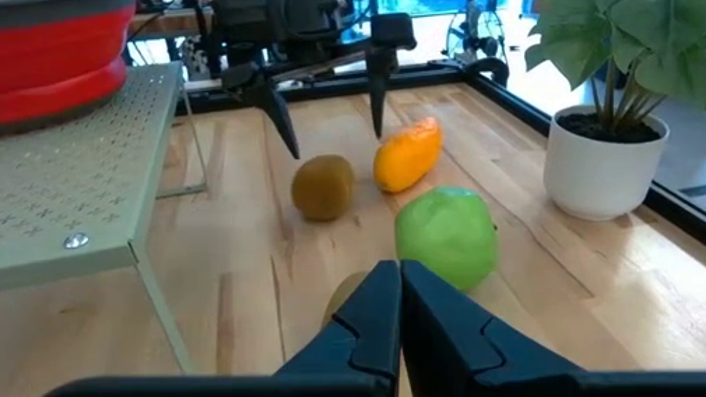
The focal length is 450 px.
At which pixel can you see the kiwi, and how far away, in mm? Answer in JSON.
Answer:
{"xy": [322, 185], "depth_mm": 423}

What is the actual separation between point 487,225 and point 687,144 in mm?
2746

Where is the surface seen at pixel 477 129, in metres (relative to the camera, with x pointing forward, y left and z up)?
(0.610, -0.168, 0.093)

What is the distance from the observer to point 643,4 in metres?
0.281

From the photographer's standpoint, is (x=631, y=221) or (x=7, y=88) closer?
(x=7, y=88)

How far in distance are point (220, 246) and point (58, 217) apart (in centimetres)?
20.8

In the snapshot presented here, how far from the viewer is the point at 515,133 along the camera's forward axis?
594mm

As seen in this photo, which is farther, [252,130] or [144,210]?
[252,130]

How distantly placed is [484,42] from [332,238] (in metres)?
3.364

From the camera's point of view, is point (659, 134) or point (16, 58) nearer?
point (16, 58)

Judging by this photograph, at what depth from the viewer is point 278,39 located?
40.4cm

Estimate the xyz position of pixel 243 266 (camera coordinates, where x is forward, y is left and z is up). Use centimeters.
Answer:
(38.8, 9.2, -5.8)

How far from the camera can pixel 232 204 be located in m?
0.477

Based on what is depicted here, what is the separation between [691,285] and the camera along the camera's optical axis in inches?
13.16

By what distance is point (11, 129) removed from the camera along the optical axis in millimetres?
297

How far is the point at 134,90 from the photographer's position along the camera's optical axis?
37.3cm

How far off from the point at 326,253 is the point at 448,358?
12.98 inches

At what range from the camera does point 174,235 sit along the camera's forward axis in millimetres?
433
